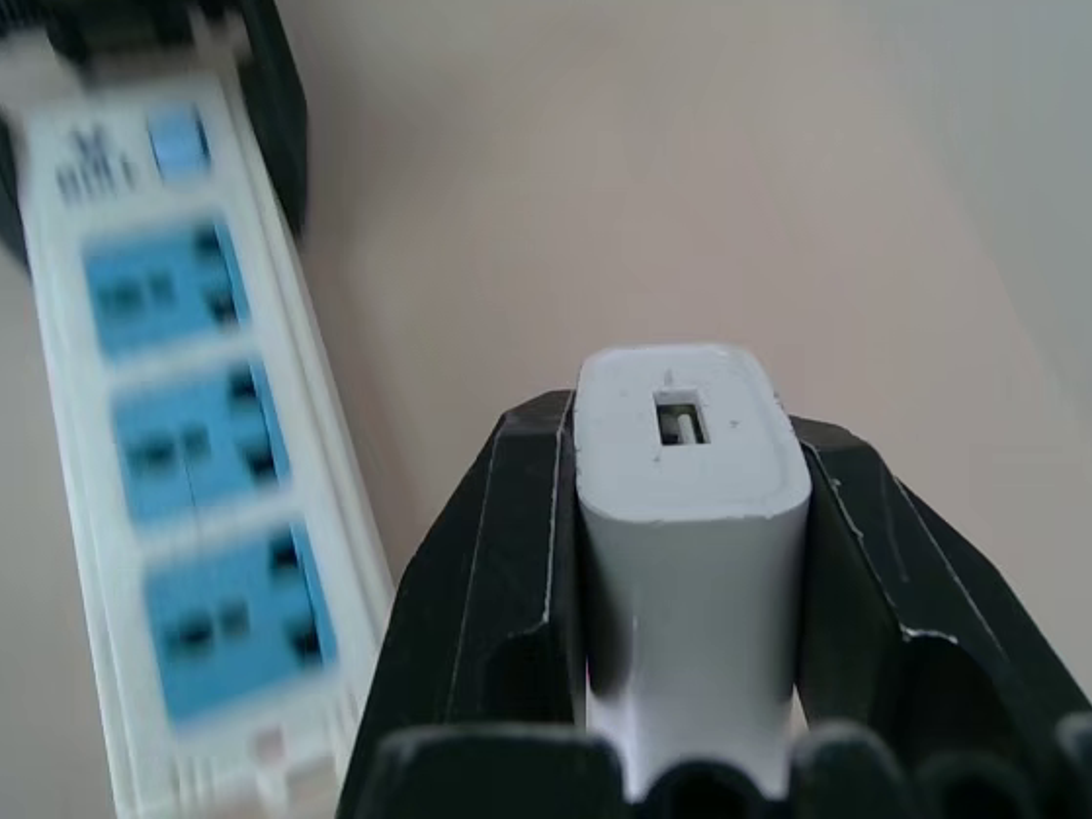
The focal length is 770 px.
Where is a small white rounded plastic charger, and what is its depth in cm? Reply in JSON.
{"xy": [692, 528], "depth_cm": 6.9}
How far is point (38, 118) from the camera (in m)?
0.21
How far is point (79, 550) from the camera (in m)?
0.17
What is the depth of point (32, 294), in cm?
22.3
